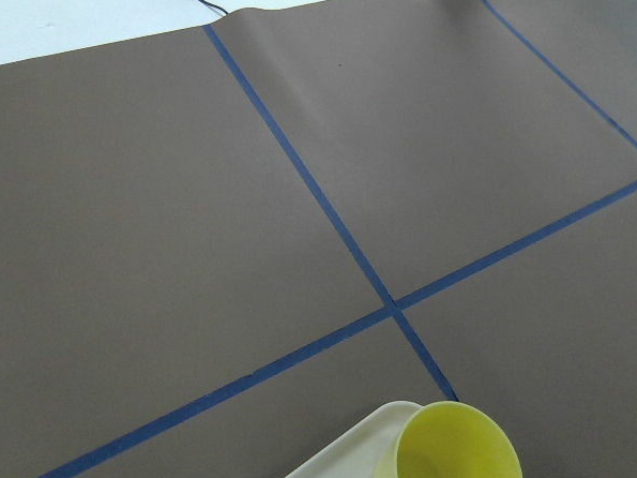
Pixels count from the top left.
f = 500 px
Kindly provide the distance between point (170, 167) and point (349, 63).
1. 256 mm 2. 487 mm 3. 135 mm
1
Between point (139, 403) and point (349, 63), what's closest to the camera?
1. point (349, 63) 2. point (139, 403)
2
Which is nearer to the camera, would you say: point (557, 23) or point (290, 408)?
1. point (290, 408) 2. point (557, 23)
1
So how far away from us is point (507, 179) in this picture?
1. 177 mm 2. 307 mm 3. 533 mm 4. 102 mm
3
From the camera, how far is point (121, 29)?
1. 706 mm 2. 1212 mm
1
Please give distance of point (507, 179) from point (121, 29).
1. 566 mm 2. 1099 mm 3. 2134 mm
1
